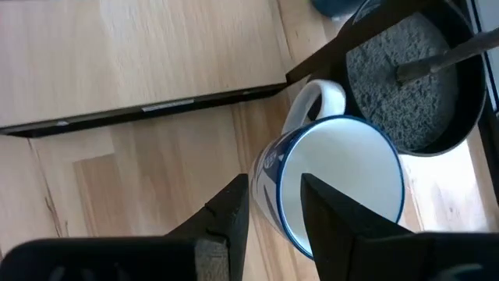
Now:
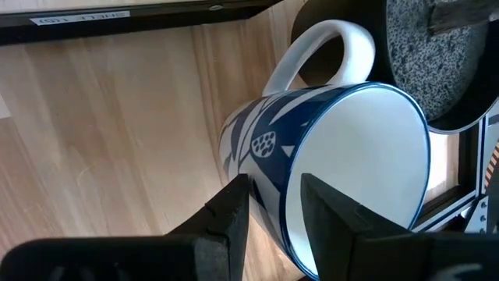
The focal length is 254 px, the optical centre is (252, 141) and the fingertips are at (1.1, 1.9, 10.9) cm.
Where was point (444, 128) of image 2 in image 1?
[426, 152]
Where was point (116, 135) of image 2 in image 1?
[175, 169]
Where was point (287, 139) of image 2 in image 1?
[281, 151]
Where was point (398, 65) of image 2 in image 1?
[374, 107]
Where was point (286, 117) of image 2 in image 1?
[284, 141]
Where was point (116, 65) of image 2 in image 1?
[183, 129]
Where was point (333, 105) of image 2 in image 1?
[310, 130]
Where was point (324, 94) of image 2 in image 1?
[307, 124]
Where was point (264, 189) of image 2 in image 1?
[270, 192]
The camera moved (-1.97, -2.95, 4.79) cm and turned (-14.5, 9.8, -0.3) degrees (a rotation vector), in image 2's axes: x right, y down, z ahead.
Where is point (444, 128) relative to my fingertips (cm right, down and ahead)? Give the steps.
In image 1: (426, 152)
Lens distortion: small
Corrected for the turn = (426, 152) rotated by (14.5, -9.8, 0.3) degrees = (371, 90)
Shift in x = 371 − 444 = -73 px
Pixels from centre = 371 − 252 = 119 px
Depth = (focal length × move right − pixels from centre × move ahead) ÷ shift = (254 × (-1.97) − 119 × 4.79) ÷ (-73) = (-500.38 − 570.01) ÷ (-73) = -1070.39 ÷ (-73) = 14.7 cm
Right of the camera = (x − centre x) × depth ÷ focal length = (444 − 252) × 14.7 ÷ 254 = 11.1 cm
Down from the camera = (y − centre y) × depth ÷ focal length = (128 − 141) × 14.7 ÷ 254 = -0.8 cm
Offset = (right, down, depth) − fingertips = (11.1, -0.8, 14.7) − (1.1, 1.9, 10.9) = (10.0, -2.7, 3.8) cm
Between the fingers? no
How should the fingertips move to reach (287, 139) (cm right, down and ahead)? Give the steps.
In image 1: (281, 151)
Lens distortion: small
Corrected for the turn = (281, 151) rotated by (14.5, -9.8, 0.3) degrees = (237, 86)
Shift in y = 86 − 139 = -53 px
Pixels from centre = 86 − 141 = -55 px
Depth = (focal length × move down − pixels from centre × move ahead) ÷ shift = (254 × (-2.95) − (-55) × 4.79) ÷ (-53) = (-749.3 − (-263.45)) ÷ (-53) = -485.85 ÷ (-53) = 9.2 cm
Right of the camera = (x − centre x) × depth ÷ focal length = (287 − 252) × 9.2 ÷ 254 = 1.3 cm
Down from the camera = (y − centre y) × depth ÷ focal length = (139 − 141) × 9.2 ÷ 254 = -0.1 cm
Offset = (right, down, depth) − fingertips = (1.3, -0.1, 9.2) − (1.1, 1.9, 10.9) = (0.2, -2.0, -1.7) cm
Between the fingers? no
